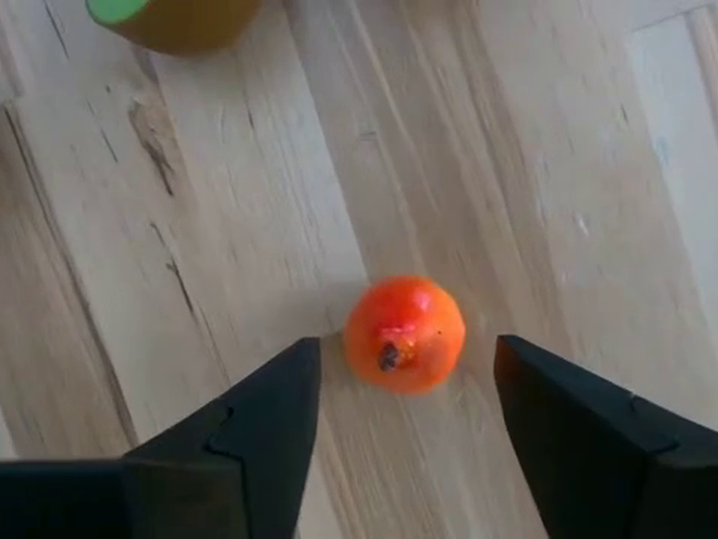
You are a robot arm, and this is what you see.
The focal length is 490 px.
If I drew a straight line from the surface at 228,413 to the surface at 416,80, how long would it be? I need it in inches. Round it.
Answer:
About 4 inches apart.
Does the gap between the lens and the surface at 507,135 exceed 10 inches? (yes/no)
Answer:
no
Say the depth of the surface at 675,484. I need it in inches. Round it.
Answer:
2 inches.
Relative to the camera, is the surface at 286,488 nearer than the surface at 44,261? (yes/no)
Answer:
yes
How far into the scene is the surface at 416,80, counting from the camera? I need it in inches. Round it.
Answer:
5 inches or so.
Which one is less deep in the scene, the surface at 228,413 or the surface at 71,316?
Answer:
The surface at 228,413.
